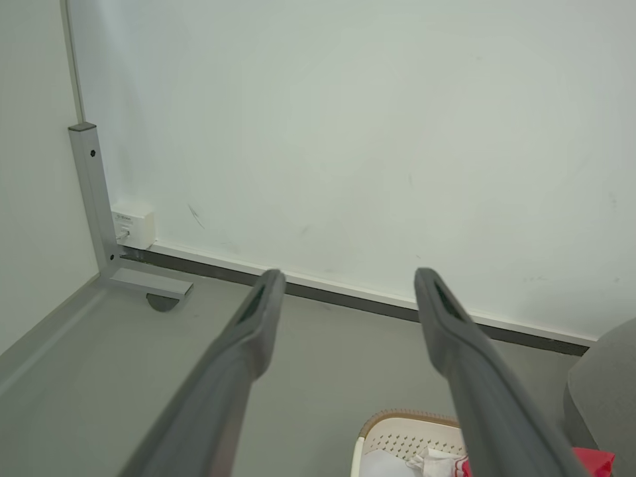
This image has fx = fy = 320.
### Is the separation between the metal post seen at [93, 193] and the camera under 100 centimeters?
yep

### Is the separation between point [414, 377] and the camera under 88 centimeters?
yep

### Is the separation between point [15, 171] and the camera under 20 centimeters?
nope

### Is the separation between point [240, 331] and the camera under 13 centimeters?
yep

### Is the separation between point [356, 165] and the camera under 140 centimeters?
yep

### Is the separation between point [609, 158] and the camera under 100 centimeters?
yep

